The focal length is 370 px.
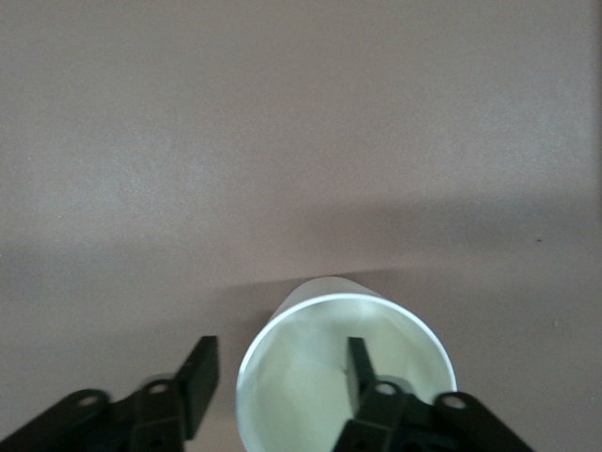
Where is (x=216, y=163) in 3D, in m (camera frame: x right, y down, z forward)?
(-0.048, -0.037, 0.201)

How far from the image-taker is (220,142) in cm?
20.1

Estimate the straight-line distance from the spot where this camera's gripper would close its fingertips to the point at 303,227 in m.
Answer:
0.076

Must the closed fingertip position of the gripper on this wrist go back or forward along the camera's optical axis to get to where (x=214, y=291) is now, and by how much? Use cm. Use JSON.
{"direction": "forward", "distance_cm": 4.2}

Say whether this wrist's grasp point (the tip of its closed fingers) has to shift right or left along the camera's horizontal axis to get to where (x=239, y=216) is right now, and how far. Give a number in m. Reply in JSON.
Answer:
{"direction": "left", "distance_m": 0.026}

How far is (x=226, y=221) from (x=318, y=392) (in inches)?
4.00

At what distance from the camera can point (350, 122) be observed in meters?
0.200

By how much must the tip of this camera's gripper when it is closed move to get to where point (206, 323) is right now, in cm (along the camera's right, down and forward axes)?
(-4.5, -0.9, 4.3)

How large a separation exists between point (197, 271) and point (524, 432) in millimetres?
212

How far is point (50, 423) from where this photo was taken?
0.318ft

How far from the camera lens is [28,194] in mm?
203

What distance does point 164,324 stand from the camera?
208 millimetres

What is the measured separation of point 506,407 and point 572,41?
0.680ft

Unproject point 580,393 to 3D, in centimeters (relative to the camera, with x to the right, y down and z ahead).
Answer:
(16.0, 9.4, 20.9)

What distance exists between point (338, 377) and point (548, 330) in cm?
12.4

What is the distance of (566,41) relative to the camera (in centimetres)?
19.6

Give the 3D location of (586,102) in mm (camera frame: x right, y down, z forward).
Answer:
(155, -70, 198)

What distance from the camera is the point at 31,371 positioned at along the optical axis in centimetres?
21.0

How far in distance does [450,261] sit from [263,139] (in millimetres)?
124

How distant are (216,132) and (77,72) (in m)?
0.083

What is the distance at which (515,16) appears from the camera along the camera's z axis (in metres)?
0.195

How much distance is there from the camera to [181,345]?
208 mm
